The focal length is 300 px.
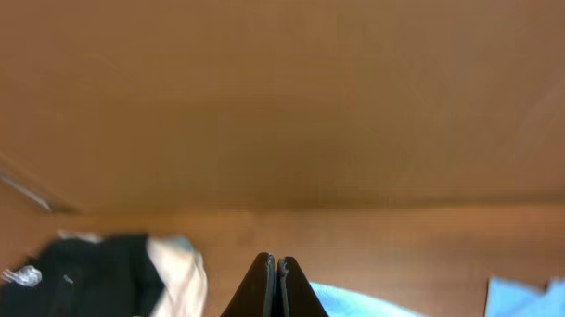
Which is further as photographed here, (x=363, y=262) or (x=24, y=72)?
(x=363, y=262)

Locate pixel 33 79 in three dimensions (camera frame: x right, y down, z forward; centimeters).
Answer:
(-29.0, -9.3, 34.5)

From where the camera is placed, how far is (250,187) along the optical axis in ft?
1.87

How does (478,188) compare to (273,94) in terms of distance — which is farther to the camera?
(478,188)

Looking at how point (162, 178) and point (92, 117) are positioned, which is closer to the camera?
point (92, 117)

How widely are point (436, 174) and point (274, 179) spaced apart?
0.978ft

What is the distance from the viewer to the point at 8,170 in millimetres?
515

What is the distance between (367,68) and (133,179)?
44.0 centimetres

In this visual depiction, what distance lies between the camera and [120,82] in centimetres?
35.3

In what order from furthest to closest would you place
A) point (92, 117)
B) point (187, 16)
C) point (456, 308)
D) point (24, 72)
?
point (456, 308) > point (92, 117) > point (24, 72) > point (187, 16)

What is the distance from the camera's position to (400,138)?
0.46 metres

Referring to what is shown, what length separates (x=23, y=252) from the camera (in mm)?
619

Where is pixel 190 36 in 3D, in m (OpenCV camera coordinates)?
(-0.093, -0.124, 0.305)

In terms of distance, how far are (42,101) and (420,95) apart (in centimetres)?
48.3

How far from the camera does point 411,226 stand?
0.63m

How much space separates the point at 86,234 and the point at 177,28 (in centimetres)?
55.4

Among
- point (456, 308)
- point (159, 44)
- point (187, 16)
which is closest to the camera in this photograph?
point (187, 16)

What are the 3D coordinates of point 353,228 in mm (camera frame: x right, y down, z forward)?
(149, 146, 628)

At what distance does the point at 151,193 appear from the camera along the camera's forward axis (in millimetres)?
587

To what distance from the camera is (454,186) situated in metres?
0.59

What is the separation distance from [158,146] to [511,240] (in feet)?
2.26

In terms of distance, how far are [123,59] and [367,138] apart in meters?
0.34

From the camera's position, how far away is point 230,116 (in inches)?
15.95
